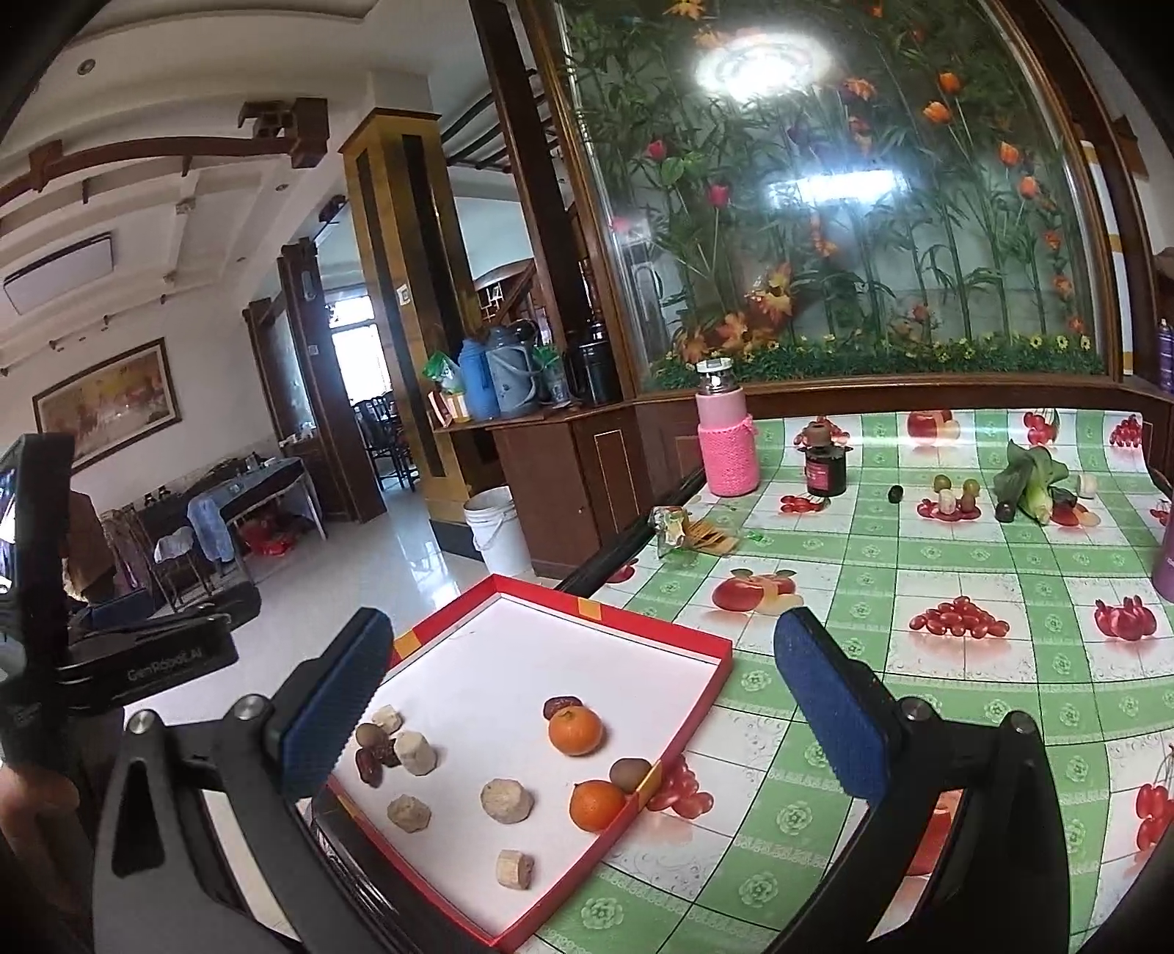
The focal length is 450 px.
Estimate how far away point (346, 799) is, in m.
0.216
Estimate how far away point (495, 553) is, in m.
2.101
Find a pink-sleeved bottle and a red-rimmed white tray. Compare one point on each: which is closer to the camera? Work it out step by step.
Pink-sleeved bottle: at (723, 422), depth ≈ 57.4 cm
Red-rimmed white tray: at (470, 680), depth ≈ 34.9 cm
Compare the depths: 34.9 < 57.4
Closer: red-rimmed white tray
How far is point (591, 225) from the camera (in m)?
1.441
